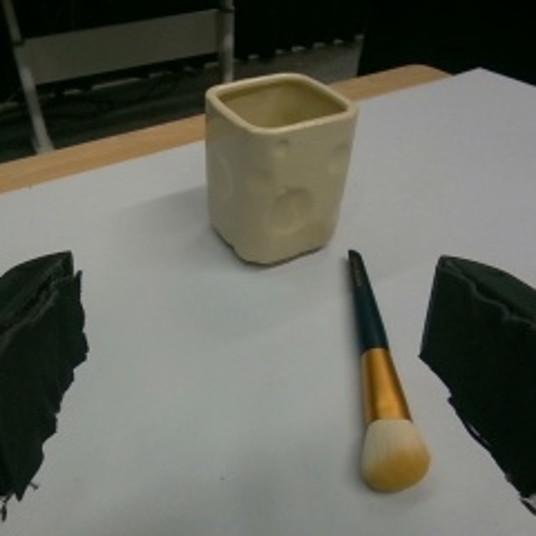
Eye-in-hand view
Query: Ignore everything else; how wide is the cream square cup? Use cm.
Result: 9.2
Query: the makeup brush vs the cream square cup, which is further away
Result: cream square cup
Query: Can u tell how long the cream square cup is
Use cm.
Result: 13.1
Query: What is the true 3D distance from the makeup brush at (396, 458) to the cream square cup at (271, 115)? Use cm.
Result: 24.4
